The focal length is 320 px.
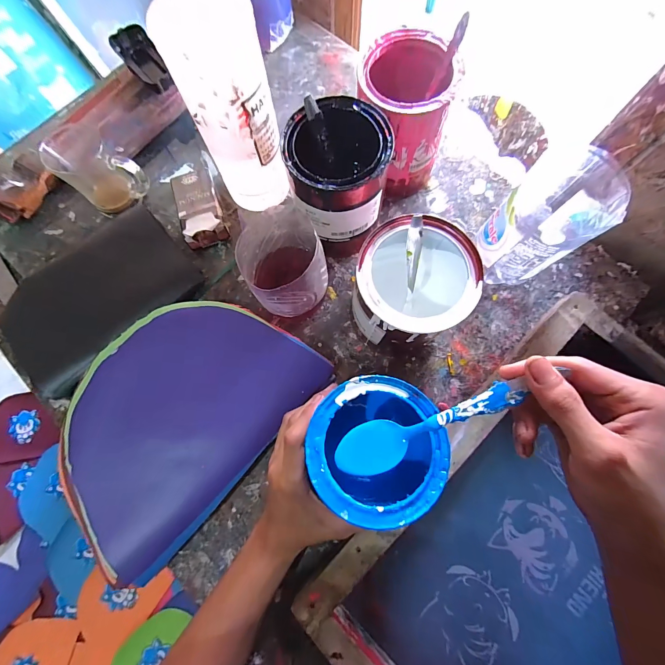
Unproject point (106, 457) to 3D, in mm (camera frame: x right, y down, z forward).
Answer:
(-253, 139, 357)

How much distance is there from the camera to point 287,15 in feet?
1.599

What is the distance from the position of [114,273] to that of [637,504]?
0.527 metres

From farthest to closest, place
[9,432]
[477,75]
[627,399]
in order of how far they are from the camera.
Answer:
1. [9,432]
2. [477,75]
3. [627,399]

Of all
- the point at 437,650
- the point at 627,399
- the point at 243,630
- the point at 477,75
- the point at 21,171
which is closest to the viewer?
the point at 627,399

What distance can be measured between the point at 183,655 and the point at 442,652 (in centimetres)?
24.9

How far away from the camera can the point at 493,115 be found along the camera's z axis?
0.925 m

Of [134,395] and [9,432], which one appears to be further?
[9,432]

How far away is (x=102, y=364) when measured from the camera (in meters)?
0.370

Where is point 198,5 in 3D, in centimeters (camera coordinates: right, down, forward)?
(-9.7, -23.6, 23.1)

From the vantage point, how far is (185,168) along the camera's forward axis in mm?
461

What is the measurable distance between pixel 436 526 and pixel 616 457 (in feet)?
0.735

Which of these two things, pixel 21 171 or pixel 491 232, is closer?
pixel 491 232

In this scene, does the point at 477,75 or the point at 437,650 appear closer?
the point at 437,650

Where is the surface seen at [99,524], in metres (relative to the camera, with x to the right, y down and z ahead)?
(-0.244, 0.202, 0.337)

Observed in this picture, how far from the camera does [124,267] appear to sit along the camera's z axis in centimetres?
40.8

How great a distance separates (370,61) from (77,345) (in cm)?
46.0

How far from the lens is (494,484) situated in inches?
13.92

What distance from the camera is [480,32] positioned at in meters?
0.807

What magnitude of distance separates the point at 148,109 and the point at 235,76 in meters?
0.275

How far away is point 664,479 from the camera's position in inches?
7.22

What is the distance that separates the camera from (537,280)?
41.9 cm

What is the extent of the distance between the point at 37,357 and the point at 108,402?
0.342 ft
